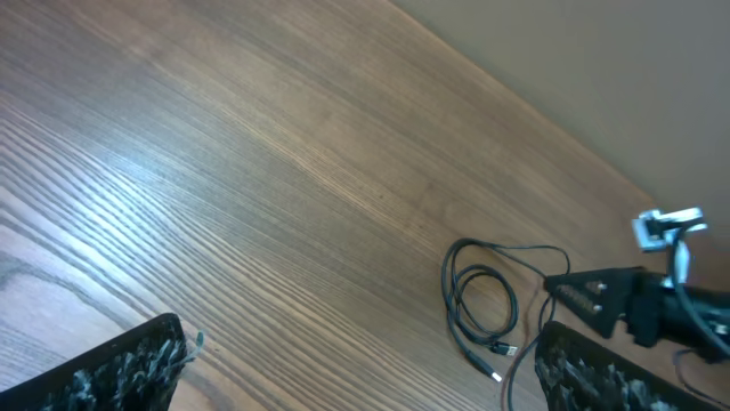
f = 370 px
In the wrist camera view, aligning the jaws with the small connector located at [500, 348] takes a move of 0.16 metres to the right and 0.28 metres down.
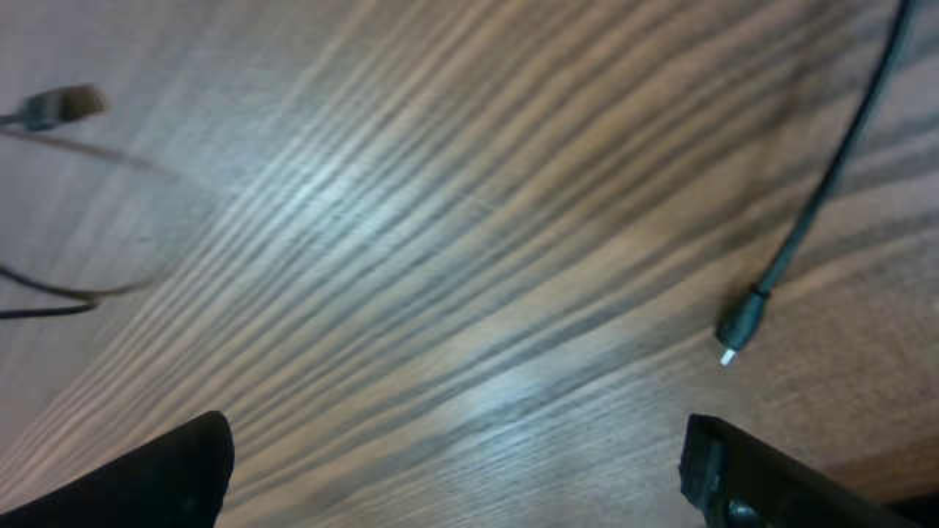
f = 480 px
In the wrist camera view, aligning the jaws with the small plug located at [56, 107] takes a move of 0.18 metres to the left and 0.05 metres up.
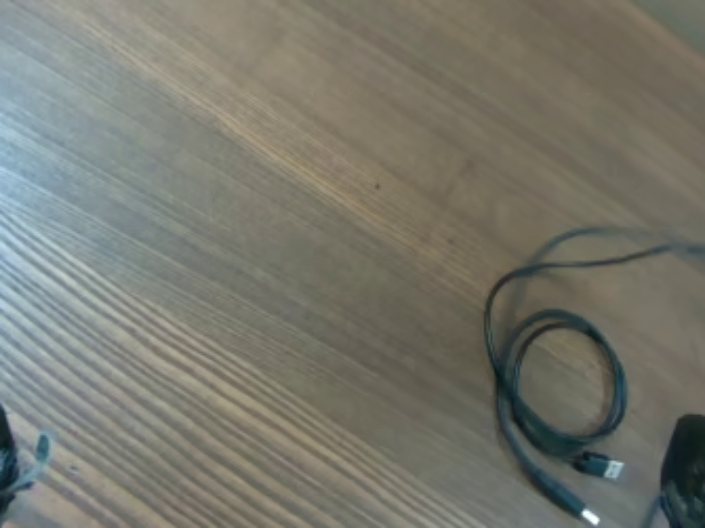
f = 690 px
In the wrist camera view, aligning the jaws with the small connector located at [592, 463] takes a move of 0.16 metres to the right and 0.28 metres down.
